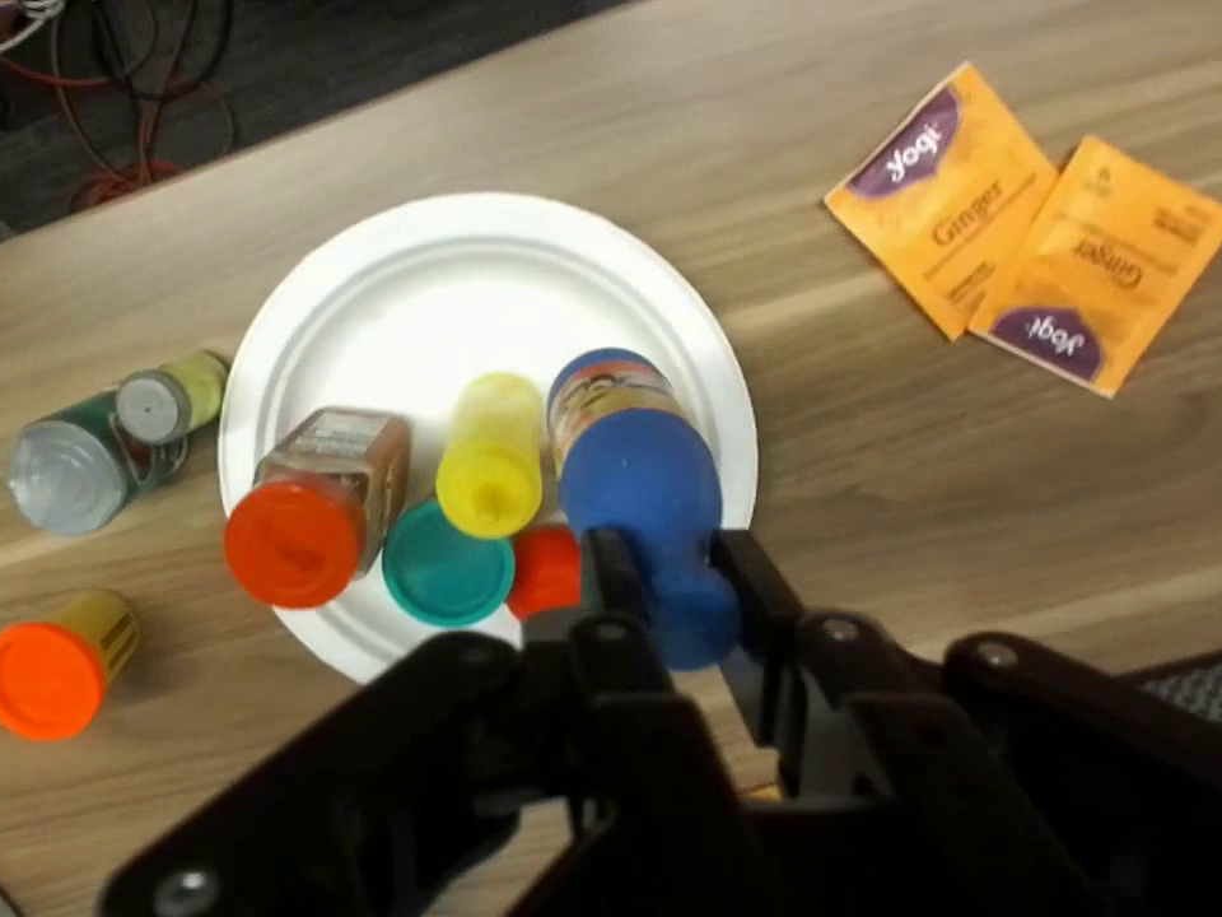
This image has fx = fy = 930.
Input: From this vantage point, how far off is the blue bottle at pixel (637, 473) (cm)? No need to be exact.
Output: Approximately 17 cm.
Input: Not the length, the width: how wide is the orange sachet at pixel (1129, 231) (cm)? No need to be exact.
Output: Approximately 6 cm.
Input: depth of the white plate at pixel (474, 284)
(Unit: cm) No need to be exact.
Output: Approximately 37 cm.
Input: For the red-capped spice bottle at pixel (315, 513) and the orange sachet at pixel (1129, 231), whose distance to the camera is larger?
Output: The orange sachet.
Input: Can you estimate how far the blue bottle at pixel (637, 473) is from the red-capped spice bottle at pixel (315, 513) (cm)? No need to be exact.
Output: Approximately 14 cm.
